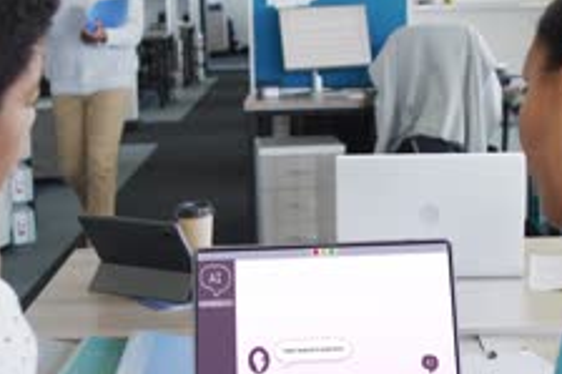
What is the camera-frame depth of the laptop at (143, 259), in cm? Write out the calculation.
Opposite edges: (90, 284), (193, 284)
Actual span across the line of sight ≈ 19.3 cm
Span in the image = 193 − 90 = 103 px
Focal length ≈ 1280 px
Depth = focal length × actual span / span in the image = 1280 × 19.3 / 103 = 239.8 cm
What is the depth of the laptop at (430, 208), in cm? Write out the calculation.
Opposite edges: (334, 213), (526, 213)
Actual span across the line of sight ≈ 36.0 cm
Span in the image = 526 − 334 = 192 px
Depth = focal length × actual span / span in the image = 1280 × 36.0 / 192 = 240.0 cm
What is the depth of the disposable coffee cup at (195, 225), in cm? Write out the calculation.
Opposite edges: (195, 201), (195, 251)
Actual span across the line of sight ≈ 9.5 cm
Span in the image = 251 − 201 = 50 px
Depth = focal length × actual span / span in the image = 1280 × 9.5 / 50 = 243.2 cm
